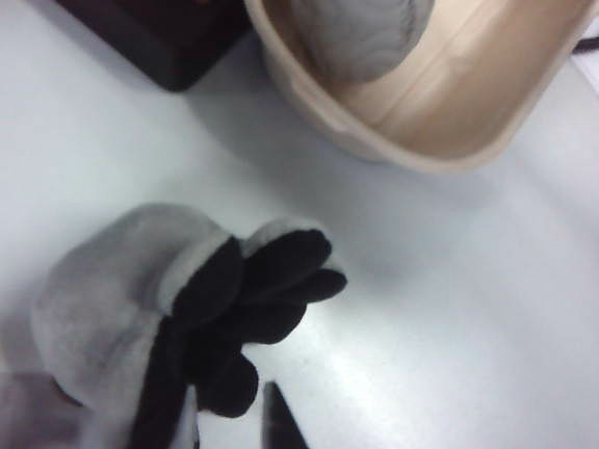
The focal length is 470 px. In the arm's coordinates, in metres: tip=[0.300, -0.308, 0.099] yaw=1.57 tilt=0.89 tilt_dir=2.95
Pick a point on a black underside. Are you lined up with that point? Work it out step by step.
Black underside: at (244, 314)
Spot straight below the gripper: (212, 387)
Offset right in the image ≈ 0.008 m
Offset up in the image ≈ 0.019 m
Image right, in the arm's axes = (cos(yaw), sin(yaw)) = (cos(1.57), sin(1.57)) = (0.001, 1.000)
Image up, in the arm's axes = (-sin(yaw), cos(yaw)) = (-1.000, 0.001)
Move = offset right · image right + offset up · image up = 0.008 · (0.001, 1.000) + 0.019 · (-1.000, 0.001) = (-0.019, 0.008) m
Target = tip + move = (0.300, -0.308) + (-0.019, 0.008) = (0.281, -0.300) m
Distance to move = √((-0.019)² + 0.008²) = 0.021 m
Lined up (within 0.02 m)? 0.021 ≥ 0.02, so no
